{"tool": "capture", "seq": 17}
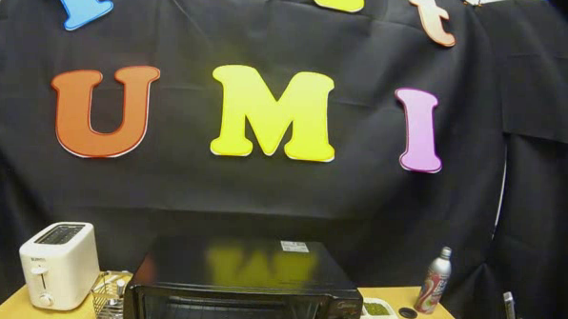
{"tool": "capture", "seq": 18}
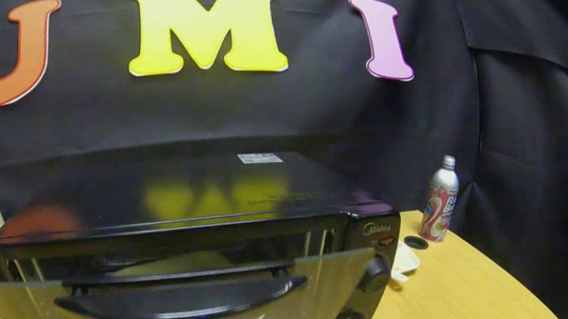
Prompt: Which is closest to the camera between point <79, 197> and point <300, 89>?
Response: Point <79, 197>.

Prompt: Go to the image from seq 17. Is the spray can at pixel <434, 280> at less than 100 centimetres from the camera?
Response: Yep.

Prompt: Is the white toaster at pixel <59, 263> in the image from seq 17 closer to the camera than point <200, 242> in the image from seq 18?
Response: Nope.

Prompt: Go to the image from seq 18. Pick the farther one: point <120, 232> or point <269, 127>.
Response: Point <269, 127>.

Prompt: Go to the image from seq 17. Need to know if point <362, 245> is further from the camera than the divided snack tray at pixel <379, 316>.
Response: Yep.

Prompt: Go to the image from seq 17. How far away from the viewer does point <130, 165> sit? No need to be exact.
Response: Approx. 73 centimetres.

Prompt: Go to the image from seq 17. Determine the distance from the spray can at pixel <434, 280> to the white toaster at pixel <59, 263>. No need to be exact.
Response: Approx. 80 centimetres.

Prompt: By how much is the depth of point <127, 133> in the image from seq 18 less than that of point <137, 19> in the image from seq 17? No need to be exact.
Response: 18 centimetres.

